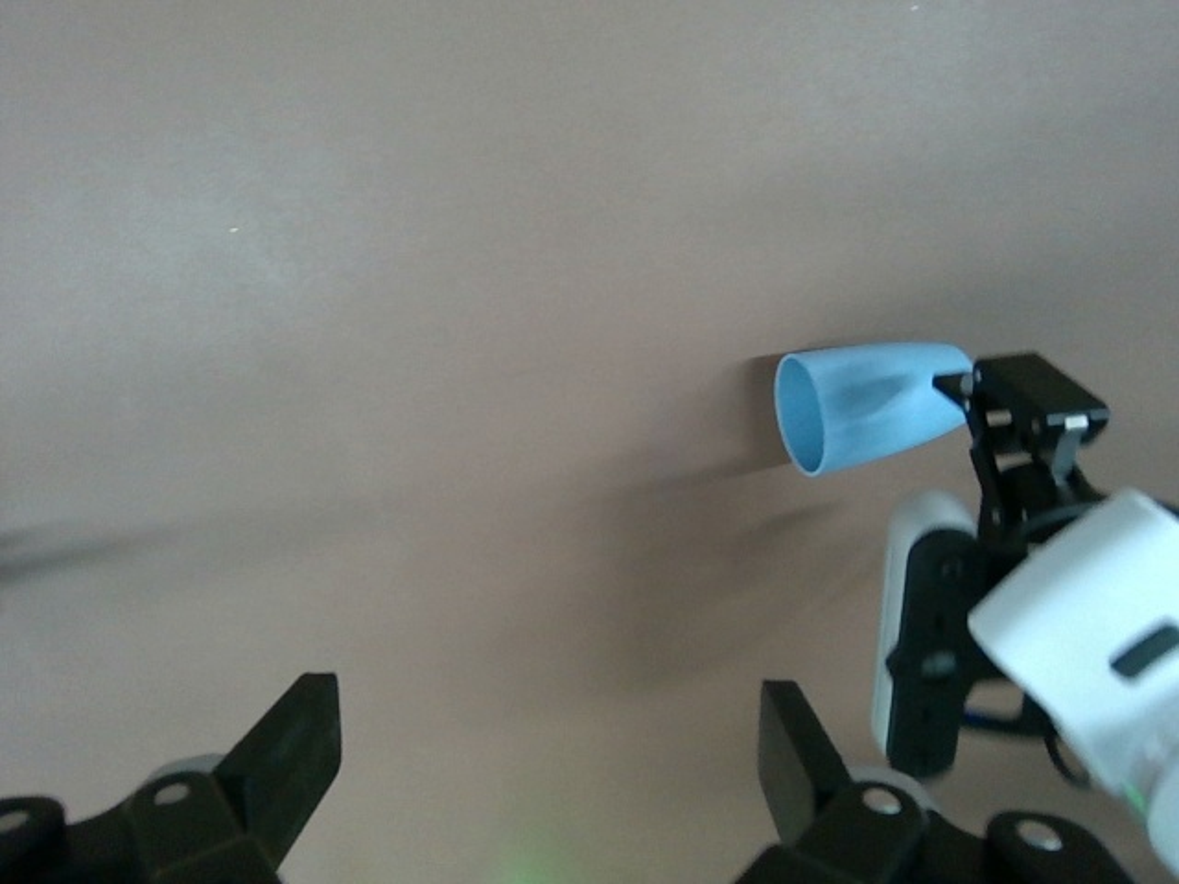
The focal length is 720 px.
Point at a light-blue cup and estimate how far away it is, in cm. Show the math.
Pixel: (853, 406)
Opposite edges: (869, 344), (881, 457)
Apparent size = √((881 − 869)² + (457 − 344)²) = 114 px
Physical size ≈ 7.0 cm
Distance from the camera = focal length × physical size / apparent size = 720 × 7.0 / 114 = 44.2 cm
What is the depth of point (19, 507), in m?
0.49
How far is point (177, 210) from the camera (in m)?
0.43
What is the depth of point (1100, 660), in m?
0.23
